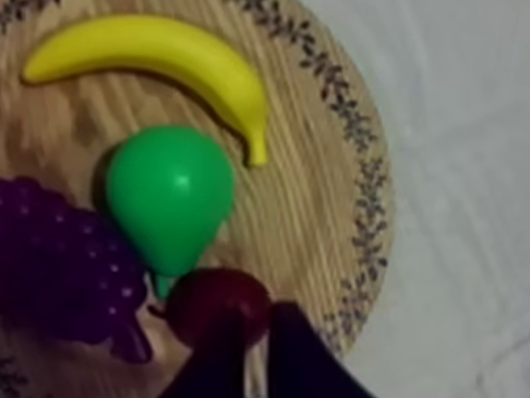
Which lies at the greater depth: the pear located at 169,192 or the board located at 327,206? board
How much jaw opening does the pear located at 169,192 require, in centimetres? 6.7
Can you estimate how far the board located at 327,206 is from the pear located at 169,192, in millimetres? 124
